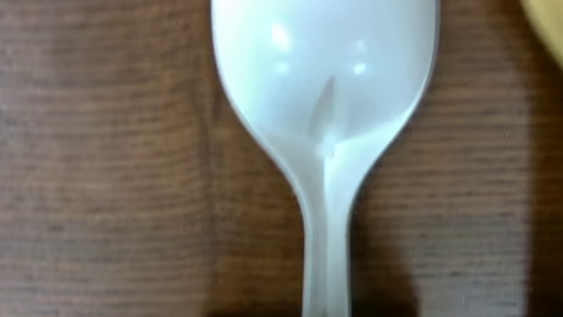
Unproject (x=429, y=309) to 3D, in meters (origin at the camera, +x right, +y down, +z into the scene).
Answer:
(0.032, 0.032, 0.097)

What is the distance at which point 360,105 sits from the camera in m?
0.08

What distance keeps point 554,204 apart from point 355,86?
0.163 ft

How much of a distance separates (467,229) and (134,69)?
0.07 meters

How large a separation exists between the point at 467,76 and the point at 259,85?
0.04m

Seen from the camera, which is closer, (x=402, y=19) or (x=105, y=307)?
(x=402, y=19)

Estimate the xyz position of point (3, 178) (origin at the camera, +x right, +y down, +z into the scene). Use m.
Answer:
(-0.051, 0.004, 0.091)

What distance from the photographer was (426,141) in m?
0.09

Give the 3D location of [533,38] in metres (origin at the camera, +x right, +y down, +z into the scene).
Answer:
(0.047, -0.022, 0.085)

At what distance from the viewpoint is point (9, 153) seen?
0.294 feet

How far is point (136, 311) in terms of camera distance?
97 mm

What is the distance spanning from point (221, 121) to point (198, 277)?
0.104 ft

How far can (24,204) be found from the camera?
0.301 feet

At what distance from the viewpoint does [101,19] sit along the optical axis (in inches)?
3.32

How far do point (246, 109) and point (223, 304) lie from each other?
41 millimetres

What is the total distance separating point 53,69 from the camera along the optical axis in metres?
0.09

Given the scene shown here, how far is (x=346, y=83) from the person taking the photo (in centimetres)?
7.9

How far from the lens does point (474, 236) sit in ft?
0.31

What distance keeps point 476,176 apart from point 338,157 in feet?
0.10
